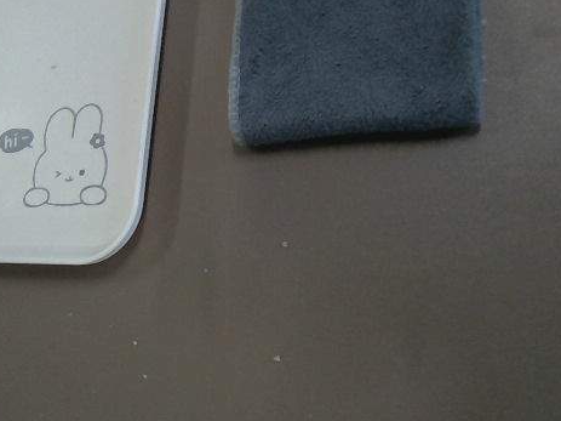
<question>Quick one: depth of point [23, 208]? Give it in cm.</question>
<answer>The depth is 33.4 centimetres.</answer>
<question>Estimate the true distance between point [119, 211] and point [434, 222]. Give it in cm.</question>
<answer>It comes to 16.9 centimetres.</answer>
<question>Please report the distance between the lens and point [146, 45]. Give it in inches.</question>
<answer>13.1 inches.</answer>
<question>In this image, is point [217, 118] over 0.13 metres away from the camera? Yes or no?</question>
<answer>yes</answer>
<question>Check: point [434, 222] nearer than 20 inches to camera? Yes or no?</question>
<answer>yes</answer>
